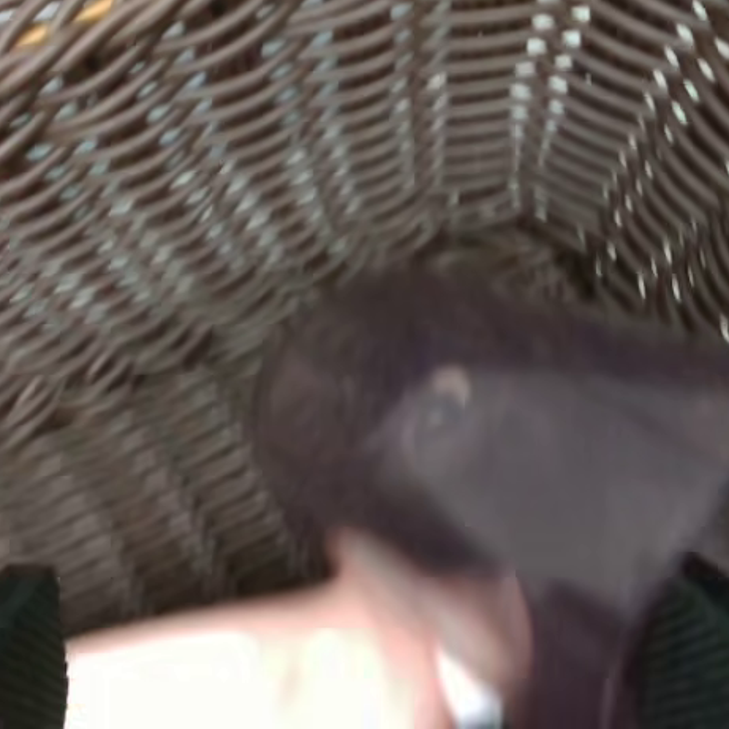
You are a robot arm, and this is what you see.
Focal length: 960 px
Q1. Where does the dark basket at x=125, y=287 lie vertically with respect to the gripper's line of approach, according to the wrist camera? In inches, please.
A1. 0.3 inches up

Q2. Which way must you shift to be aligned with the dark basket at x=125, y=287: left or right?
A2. Left

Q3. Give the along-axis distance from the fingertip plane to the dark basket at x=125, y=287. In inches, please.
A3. 3.7 inches

